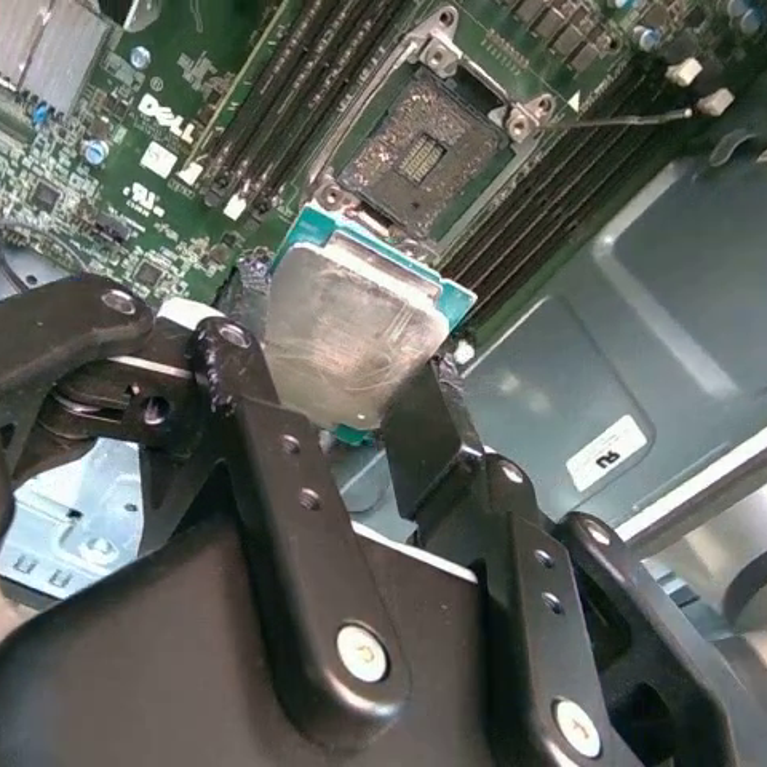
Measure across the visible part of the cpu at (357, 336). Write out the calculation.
Physical span ≈ 4.0 cm
Opposite edges: (268, 284), (414, 370)
Span in pixels = √((414 − 268)² + (370 − 284)²) = 169 px
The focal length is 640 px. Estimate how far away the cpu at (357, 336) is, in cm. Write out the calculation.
Distance from the camera = focal length × physical span ÷ span in pixels = 640 × 4.0 ÷ 169 = 15.1 cm
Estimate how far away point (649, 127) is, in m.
0.269
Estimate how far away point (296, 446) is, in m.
0.087
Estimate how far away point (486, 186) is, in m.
0.286
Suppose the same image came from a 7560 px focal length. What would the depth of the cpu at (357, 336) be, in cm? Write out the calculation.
Distance from the camera = focal length × physical span ÷ span in pixels = 7560 × 4.0 ÷ 169 = 178.9 cm
